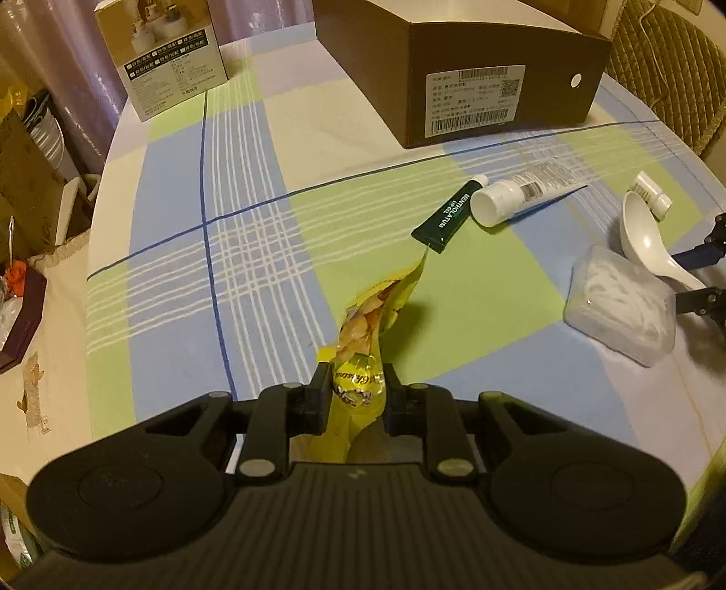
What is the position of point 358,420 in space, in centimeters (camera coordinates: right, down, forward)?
(0.1, 4.9, 11.9)

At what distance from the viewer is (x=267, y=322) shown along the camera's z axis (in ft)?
0.661

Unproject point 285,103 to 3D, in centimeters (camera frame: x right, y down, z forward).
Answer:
(-7.7, -20.1, 32.2)

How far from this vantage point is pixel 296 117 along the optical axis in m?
0.306

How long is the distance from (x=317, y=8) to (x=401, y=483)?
0.524m

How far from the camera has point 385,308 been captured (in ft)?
0.491

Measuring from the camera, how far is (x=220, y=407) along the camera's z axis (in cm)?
8.2

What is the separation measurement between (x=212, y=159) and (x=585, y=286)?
1.051ft

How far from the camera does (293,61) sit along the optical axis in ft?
1.241

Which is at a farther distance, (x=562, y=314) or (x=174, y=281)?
(x=174, y=281)

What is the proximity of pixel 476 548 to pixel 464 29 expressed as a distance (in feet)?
0.885

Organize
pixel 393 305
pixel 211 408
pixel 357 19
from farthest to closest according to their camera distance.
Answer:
pixel 357 19
pixel 393 305
pixel 211 408

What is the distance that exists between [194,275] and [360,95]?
0.819ft

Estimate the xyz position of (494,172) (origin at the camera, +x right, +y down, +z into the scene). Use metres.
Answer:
(0.117, -0.098, 0.259)

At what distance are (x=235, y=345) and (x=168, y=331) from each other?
53 mm

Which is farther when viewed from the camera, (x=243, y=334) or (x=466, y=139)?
(x=466, y=139)

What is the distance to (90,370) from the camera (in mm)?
188

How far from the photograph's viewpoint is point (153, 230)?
24.5cm

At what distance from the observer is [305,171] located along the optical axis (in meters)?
0.265

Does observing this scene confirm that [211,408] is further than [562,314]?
No

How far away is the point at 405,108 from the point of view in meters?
0.235

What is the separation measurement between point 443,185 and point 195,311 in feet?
0.674

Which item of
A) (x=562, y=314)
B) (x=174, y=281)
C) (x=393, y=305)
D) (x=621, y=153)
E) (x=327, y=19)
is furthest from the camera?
(x=327, y=19)
